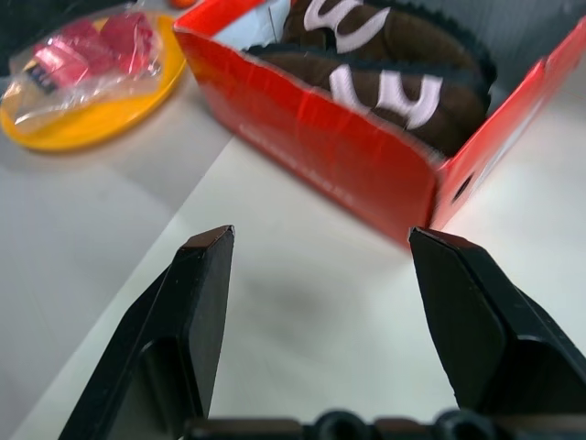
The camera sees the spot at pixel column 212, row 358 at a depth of 3.0 inches.
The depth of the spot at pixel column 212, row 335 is 3.0 inches.
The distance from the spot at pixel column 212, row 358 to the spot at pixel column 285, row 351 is 4.3 inches.
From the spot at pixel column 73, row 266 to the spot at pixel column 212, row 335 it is 7.9 inches.
